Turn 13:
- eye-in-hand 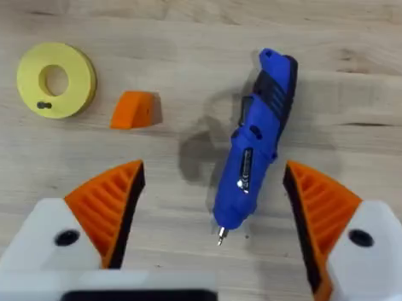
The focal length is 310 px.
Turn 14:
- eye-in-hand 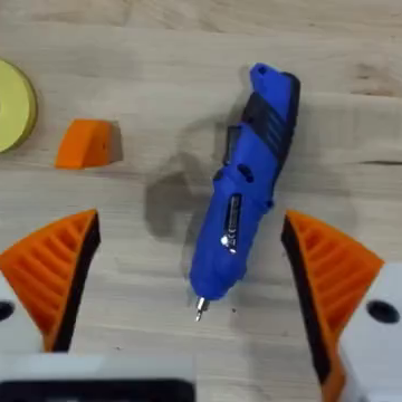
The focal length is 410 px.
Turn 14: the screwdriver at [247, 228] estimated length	20.3 cm
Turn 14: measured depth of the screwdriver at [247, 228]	34.3 cm
